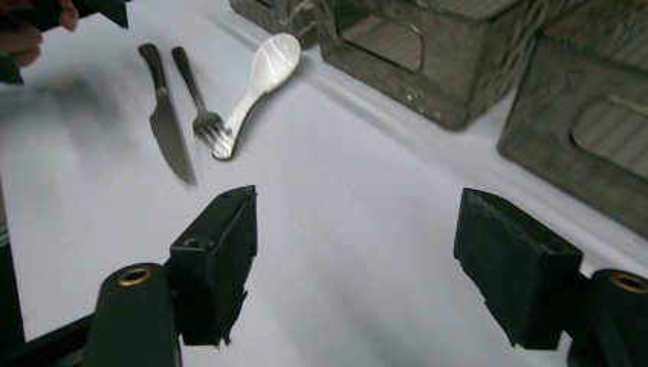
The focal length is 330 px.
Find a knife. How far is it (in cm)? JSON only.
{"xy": [165, 127], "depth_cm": 27.1}
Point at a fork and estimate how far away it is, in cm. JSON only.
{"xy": [208, 123], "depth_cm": 26.7}
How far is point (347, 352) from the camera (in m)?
0.149
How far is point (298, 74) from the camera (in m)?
0.295
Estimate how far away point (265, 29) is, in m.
0.353
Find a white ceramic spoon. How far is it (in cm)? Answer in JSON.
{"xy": [277, 55], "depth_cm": 29.1}
